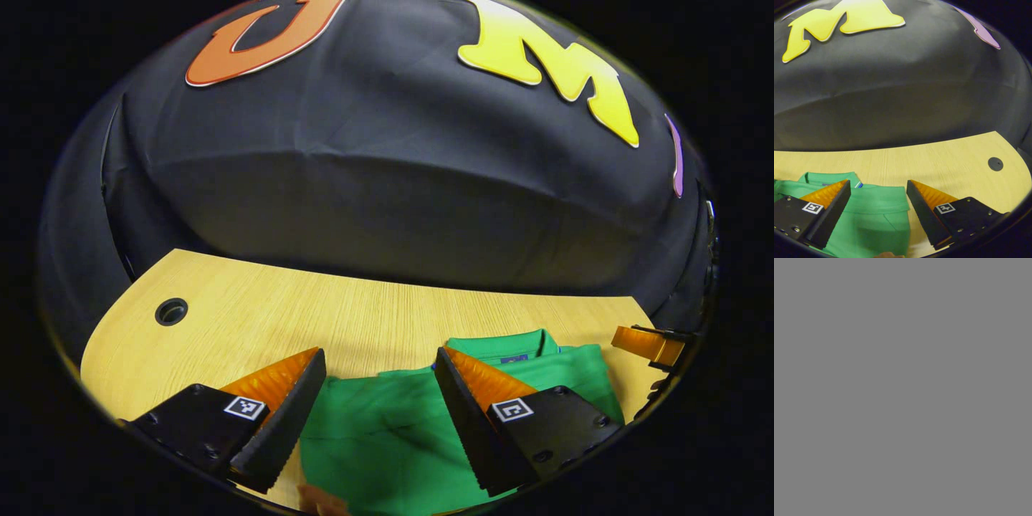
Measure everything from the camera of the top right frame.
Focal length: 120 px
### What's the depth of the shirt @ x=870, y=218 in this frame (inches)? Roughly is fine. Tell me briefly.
5 inches.

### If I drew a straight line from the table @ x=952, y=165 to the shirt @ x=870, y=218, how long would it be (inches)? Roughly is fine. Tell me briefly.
Somewhere around 8 inches.

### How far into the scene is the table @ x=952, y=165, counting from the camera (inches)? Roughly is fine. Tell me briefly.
It's roughly 9 inches from the lens.

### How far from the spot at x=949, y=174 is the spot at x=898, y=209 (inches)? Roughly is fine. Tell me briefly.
About 5 inches.

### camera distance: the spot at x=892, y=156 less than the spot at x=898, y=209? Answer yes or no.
No.

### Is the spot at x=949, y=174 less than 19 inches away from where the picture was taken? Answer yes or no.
Yes.

